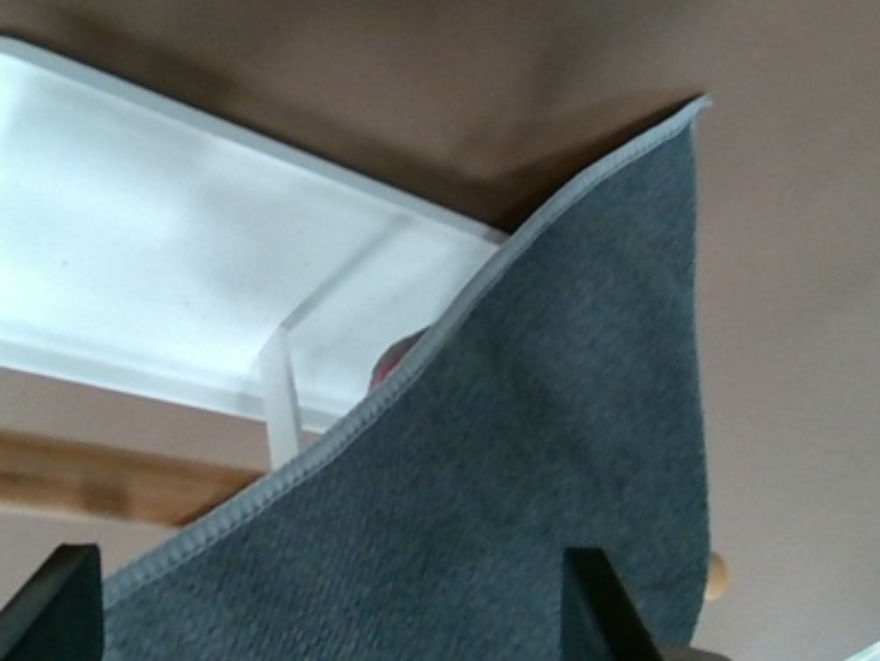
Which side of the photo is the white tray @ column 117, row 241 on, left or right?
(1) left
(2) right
(1)
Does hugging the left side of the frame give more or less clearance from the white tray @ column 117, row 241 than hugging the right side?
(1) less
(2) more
(1)
